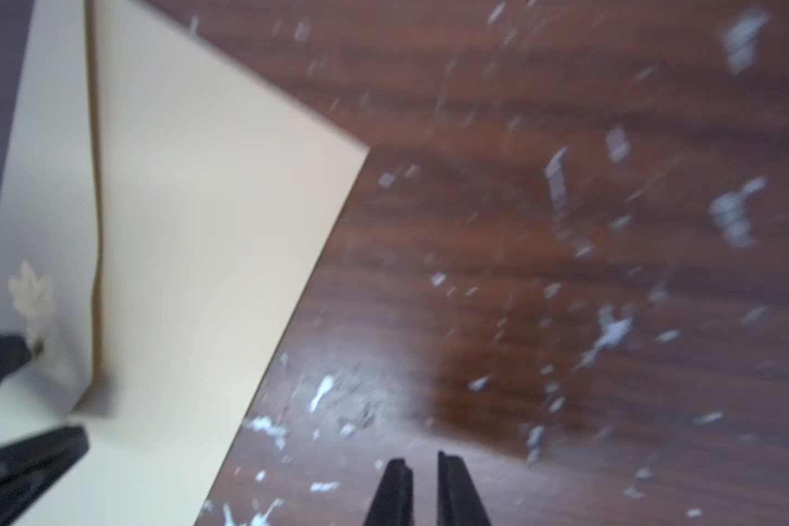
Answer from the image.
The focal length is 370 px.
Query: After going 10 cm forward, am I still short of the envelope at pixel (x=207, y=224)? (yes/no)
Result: No.
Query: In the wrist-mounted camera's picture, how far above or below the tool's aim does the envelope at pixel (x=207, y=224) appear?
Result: Up: 4.2 cm.
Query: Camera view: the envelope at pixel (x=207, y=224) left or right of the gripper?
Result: Left.
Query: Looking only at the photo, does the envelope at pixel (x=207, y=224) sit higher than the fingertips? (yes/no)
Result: Yes.
